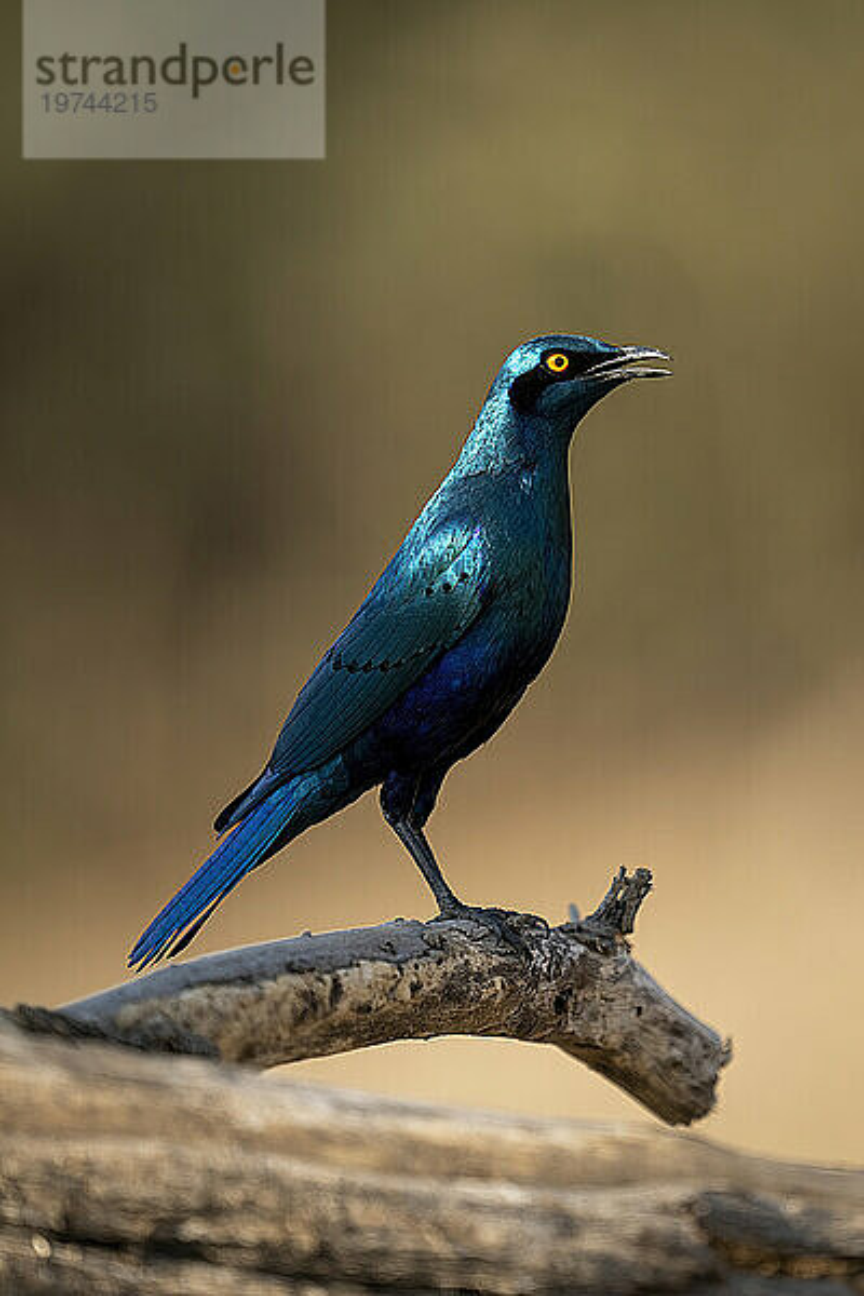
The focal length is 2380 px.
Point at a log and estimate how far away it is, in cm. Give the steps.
Location: (424, 999)
Endpoints: (16, 1011), (729, 1050)
Size in the image = sqrt((729 - 16)^2 + (1050 - 1011)^2) = 714 px
True size ≈ 19.0 cm
Distance from the camera = focal length * true size / size in the image = 2380 * 19.0 / 714 = 63.3 cm
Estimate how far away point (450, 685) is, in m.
0.672
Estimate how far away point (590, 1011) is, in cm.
68.6
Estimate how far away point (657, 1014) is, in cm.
69.7
